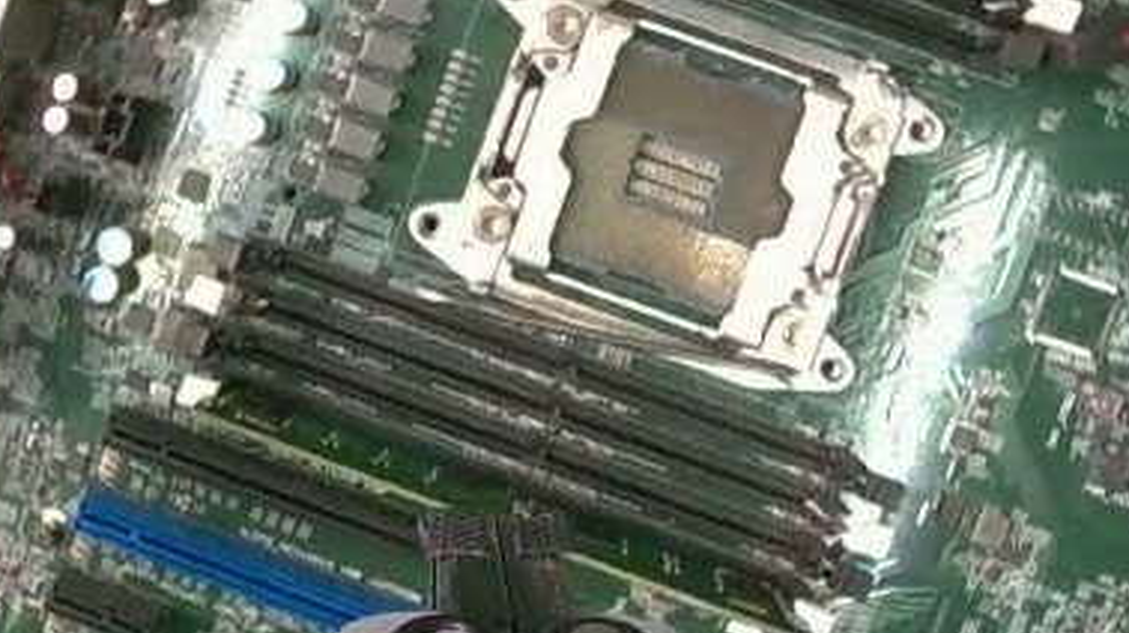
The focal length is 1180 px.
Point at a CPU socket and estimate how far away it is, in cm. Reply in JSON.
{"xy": [679, 177], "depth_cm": 26.1}
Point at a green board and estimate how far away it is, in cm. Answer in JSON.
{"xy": [1064, 285], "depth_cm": 25.7}
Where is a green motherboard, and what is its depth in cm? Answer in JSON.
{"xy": [897, 329], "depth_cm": 26.0}
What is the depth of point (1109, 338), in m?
0.257
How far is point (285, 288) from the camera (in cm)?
26.8
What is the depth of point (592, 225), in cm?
26.1
